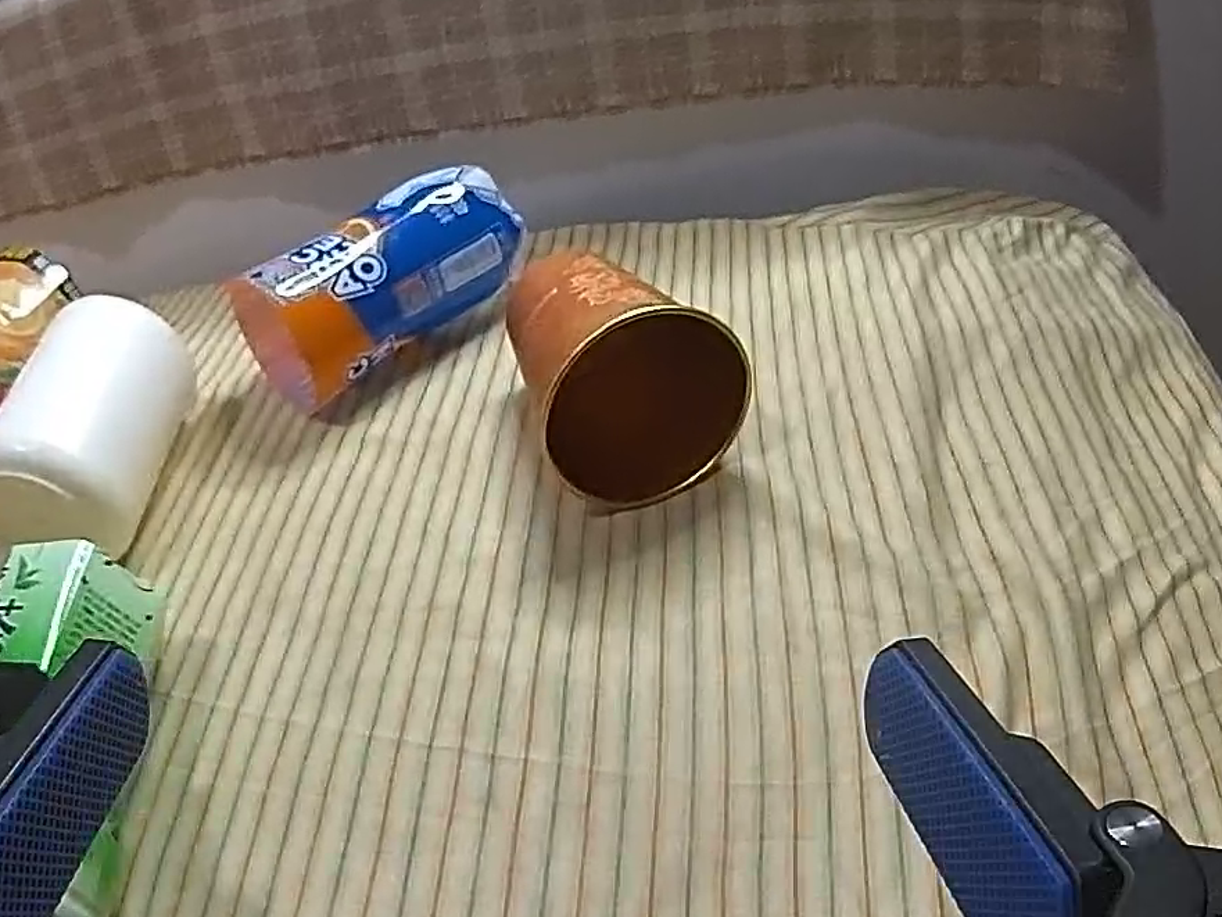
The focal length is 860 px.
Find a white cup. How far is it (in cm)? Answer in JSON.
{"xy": [96, 407], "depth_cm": 28.2}
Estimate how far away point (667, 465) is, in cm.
28.5
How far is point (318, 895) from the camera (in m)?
0.191
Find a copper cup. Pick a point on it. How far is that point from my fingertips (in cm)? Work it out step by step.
Where the fingertips would meet: at (515, 635), depth ≈ 12.9 cm
Copper cup: at (644, 387), depth ≈ 29.3 cm
Forward = object depth - fingertip depth = 29.3 - 12.9 = 16.4 cm
Right of the fingertips ≈ 4.6 cm
Down from the fingertips ≈ -4.1 cm
Distance = sqrt(forward^2 + right^2 + down^2) = sqrt(16.4^2 + 4.6^2 + (-4.1)^2) = 17.5 cm
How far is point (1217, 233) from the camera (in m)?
0.409
